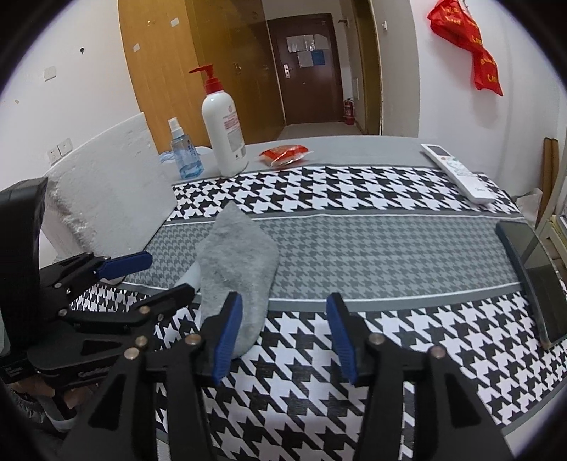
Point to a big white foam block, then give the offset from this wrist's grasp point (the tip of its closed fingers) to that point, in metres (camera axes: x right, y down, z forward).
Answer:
(110, 192), offset (-0.201, -0.093, 0.057)

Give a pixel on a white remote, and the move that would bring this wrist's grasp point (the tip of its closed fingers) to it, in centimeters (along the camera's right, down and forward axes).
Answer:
[457,172], offset (25.8, -13.9, 10.5)

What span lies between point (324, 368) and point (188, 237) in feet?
0.690

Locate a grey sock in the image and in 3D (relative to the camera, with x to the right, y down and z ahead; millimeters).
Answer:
(237, 262), at (-38, 18, 176)

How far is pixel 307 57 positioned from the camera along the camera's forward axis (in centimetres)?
256.3

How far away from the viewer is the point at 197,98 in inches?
43.61

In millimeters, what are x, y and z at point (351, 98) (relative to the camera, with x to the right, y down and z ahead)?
(1116, -2367, 2921)

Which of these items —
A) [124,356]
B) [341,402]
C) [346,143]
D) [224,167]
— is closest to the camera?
[124,356]

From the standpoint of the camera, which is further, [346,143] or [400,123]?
[400,123]

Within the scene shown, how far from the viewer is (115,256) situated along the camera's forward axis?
200 millimetres

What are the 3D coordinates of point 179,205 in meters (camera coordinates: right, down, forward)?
(-0.166, -0.058, 0.316)

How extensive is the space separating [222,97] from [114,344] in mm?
341

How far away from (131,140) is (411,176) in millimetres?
389

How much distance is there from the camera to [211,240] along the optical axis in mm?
189

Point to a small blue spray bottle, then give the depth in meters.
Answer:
[184,153], 0.363 meters

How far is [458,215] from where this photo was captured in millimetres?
198

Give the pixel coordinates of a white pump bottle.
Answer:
(225, 135)

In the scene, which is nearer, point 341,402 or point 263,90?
point 341,402

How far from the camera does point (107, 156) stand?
172 millimetres

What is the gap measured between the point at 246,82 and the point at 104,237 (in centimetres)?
218.9

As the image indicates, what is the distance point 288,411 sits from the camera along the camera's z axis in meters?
0.103

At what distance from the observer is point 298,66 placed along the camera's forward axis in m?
2.698

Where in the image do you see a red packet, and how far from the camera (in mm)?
[285, 154], 328 mm
